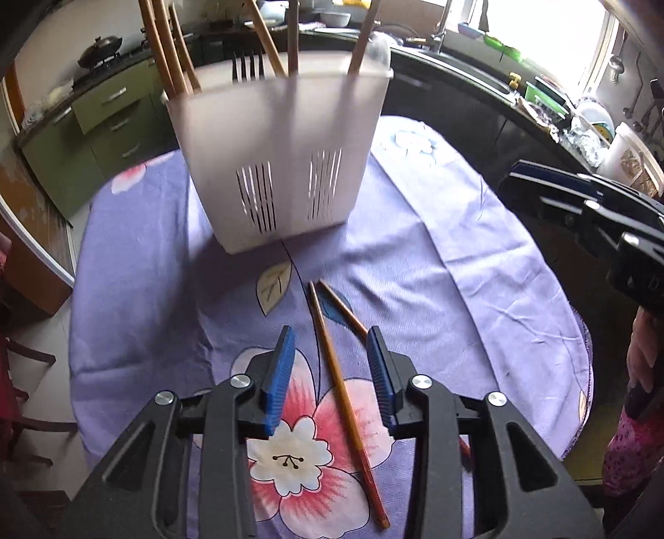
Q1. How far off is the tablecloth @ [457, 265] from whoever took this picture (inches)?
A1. 9.7 in

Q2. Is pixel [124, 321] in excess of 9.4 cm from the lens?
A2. yes

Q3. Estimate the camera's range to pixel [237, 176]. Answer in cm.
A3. 15.4 cm

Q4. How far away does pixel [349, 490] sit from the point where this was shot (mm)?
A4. 139 mm

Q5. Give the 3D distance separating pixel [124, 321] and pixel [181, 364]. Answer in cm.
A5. 8.0 cm

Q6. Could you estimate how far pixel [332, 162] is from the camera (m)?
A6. 0.180 m

